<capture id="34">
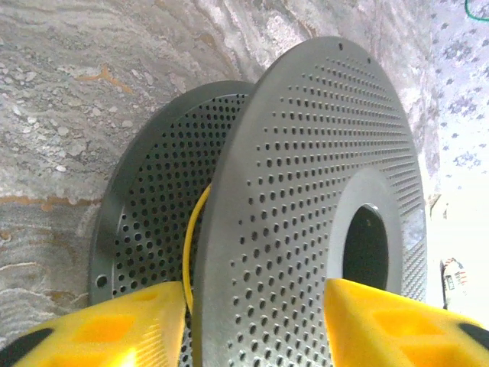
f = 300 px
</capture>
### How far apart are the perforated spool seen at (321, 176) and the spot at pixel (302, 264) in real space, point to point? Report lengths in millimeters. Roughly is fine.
~31 millimetres.

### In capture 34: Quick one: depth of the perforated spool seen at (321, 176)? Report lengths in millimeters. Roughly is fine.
~104 millimetres.

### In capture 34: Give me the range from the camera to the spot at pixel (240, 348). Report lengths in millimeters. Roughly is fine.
~72 millimetres.

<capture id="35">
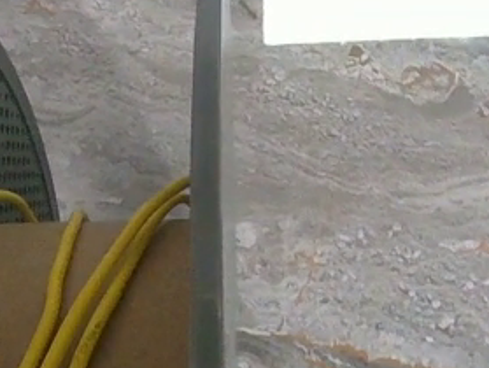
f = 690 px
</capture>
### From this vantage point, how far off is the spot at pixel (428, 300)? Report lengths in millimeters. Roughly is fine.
~262 millimetres.

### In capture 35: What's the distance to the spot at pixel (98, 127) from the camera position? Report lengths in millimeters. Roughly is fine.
~276 millimetres.

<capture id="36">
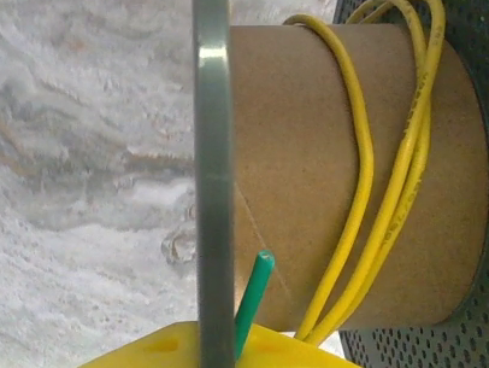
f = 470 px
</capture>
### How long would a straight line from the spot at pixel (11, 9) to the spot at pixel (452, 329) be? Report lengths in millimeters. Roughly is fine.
~294 millimetres.

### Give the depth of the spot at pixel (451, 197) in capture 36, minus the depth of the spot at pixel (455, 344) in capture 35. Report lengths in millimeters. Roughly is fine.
-153 millimetres.

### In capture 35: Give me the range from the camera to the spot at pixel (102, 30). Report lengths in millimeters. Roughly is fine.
~284 millimetres.

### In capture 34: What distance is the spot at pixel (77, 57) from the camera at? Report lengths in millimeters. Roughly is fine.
~111 millimetres.

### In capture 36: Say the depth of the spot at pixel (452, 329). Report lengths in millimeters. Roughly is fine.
~123 millimetres.

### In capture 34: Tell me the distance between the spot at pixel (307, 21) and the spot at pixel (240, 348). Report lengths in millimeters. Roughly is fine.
~239 millimetres.

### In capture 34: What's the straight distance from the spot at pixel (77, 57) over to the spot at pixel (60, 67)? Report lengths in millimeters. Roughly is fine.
~8 millimetres.

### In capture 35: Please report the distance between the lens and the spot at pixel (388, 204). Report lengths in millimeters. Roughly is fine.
~270 millimetres.

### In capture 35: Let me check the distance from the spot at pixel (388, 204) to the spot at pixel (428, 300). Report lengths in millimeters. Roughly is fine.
~40 millimetres.

